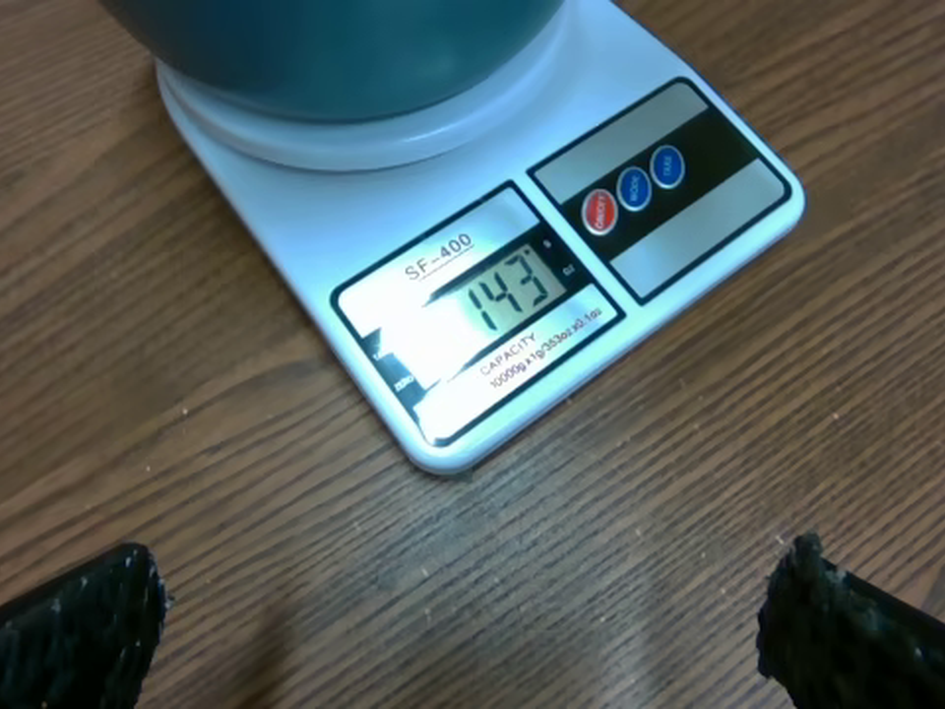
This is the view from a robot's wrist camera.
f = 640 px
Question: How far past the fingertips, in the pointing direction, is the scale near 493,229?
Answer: About 11.8 cm, forward only.

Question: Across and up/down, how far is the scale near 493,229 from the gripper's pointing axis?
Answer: Move the gripper 0.6 cm right and 2.2 cm up.

